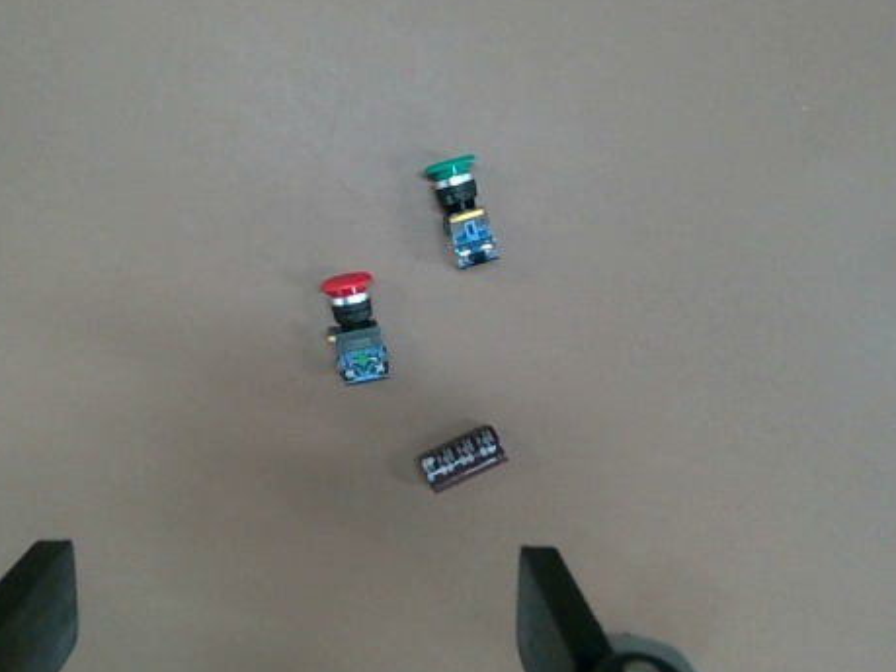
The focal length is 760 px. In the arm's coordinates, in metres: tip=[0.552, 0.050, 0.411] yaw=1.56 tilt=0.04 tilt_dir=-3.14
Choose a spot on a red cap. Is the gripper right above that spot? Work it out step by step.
Red cap: pixel (356, 282)
Spot straight below the gripper: (335, 333)
Error right in the picture ≈ 0.016 m
Error up in the picture ≈ 0.038 m
Picture right, in the arm's axes = (cos(yaw), sin(yaw)) = (cos(1.56), sin(1.56)) = (0.011, 1.000)
Picture up, in the arm's axes = (-sin(yaw), cos(yaw)) = (-1.000, 0.011)
Move = error right × picture right + error up × picture up = 0.016 × (0.011, 1.000) + 0.038 × (-1.000, 0.011) = (-0.038, 0.016) m
New position = tip + move = (0.552, 0.050) + (-0.038, 0.016) = (0.514, 0.066) m
Distance to move = √((-0.038)² + 0.016²) = 0.041 m
Lined up (within 0.02 m)? 0.041 ≥ 0.02, so no
